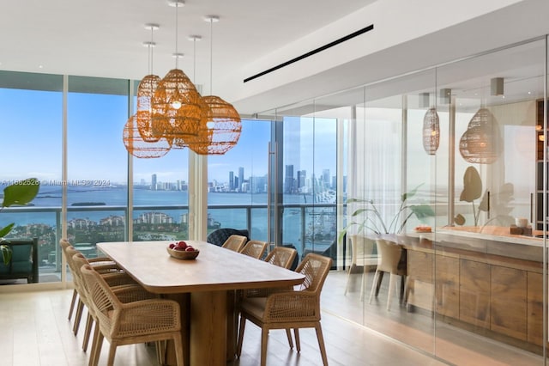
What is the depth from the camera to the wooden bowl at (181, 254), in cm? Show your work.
Opposite edges: (166, 251), (199, 253)
Real span parallel to the image plane: about 29.2 cm
Span in the image = sqrt((199 - 166)^2 + (253 - 251)^2) = 33 px
Focal length: about 600 px
Depth = focal length * real span / span in the image = 600 * 29.2 / 33 = 530.9 cm
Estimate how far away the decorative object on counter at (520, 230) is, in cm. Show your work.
Opposite edges: (509, 229), (532, 230)
Real span parallel to the image plane: about 16.6 cm
Span in the image = sqrt((532 - 509)^2 + (230 - 229)^2) = 23 px
Depth = focal length * real span / span in the image = 600 * 16.6 / 23 = 433.0 cm
